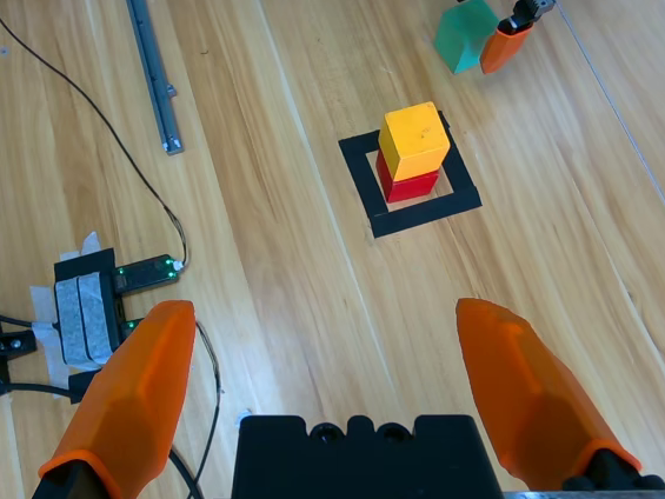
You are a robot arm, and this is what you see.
Toward the green cube @ (469, 24), does the rectangular block @ (400, 191) need to move up or down in the image? up
is a 2 cm opening between the fingers too small for the yellow cube @ (414, 144)? Reply YES or NO. YES
Please state whether the green cube @ (469, 24) is down or up from the yellow cube @ (414, 144) in the image frame. up
